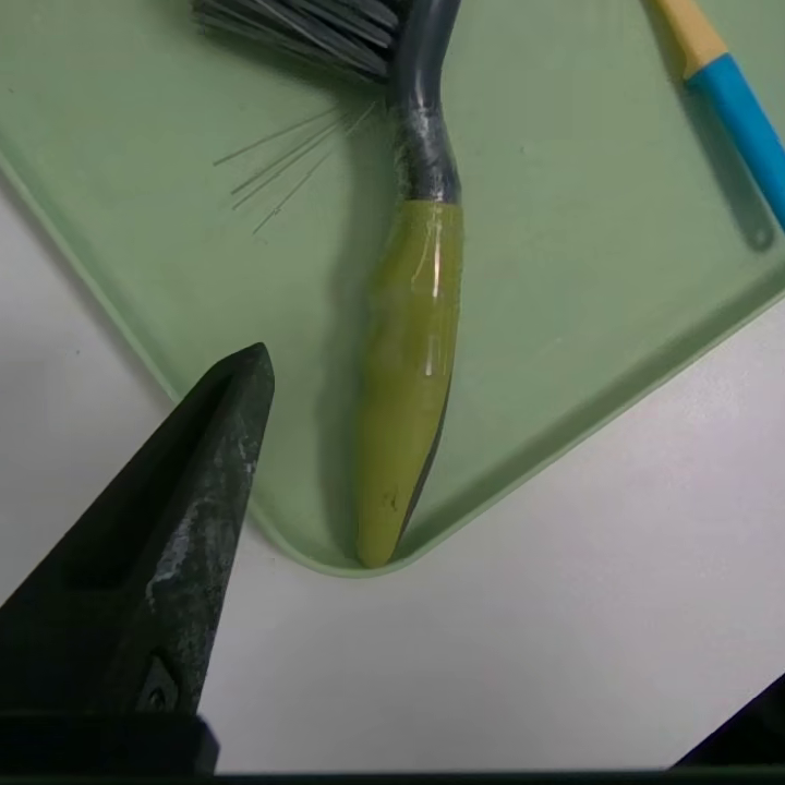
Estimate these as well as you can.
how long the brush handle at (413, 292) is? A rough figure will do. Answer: I'd put the brush handle at (413, 292) at 11 centimeters.
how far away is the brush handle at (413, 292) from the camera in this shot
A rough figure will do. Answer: I'd say 21 centimeters.
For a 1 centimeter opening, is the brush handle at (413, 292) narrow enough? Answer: No.
